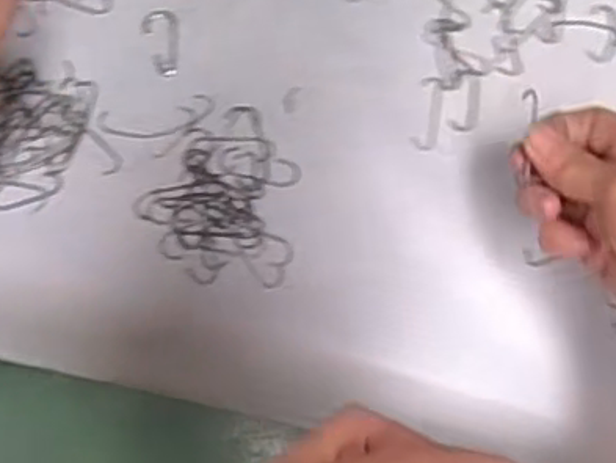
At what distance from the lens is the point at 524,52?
49.4 cm

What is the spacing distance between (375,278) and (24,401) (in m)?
0.834

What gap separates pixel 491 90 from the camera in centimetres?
48.8

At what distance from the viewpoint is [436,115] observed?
1.585 ft

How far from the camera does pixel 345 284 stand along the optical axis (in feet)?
1.519

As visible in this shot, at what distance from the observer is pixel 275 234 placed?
0.460 m

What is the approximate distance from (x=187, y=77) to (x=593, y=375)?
0.251 meters

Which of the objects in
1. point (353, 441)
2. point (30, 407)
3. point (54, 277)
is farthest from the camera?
point (30, 407)

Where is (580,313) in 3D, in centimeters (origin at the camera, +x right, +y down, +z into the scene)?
(13.4, 4.0, 47.0)

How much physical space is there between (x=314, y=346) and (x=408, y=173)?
10.1cm

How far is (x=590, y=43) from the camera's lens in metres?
0.499

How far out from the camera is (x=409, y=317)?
0.465 metres

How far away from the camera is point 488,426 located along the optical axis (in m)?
0.463

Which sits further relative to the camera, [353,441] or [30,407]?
[30,407]

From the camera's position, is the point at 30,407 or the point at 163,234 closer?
the point at 163,234

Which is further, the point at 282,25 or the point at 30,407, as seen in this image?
the point at 30,407

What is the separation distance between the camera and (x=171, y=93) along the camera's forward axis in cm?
46.8

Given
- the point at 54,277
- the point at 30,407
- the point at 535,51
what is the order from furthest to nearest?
the point at 30,407 → the point at 535,51 → the point at 54,277

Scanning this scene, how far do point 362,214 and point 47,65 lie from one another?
0.604ft

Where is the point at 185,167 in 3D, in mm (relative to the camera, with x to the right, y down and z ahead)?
(-63, -33, 461)

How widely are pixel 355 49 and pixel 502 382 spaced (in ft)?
0.611

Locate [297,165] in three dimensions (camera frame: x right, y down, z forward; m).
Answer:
(-0.006, -0.034, 0.470)

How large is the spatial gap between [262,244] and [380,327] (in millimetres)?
72
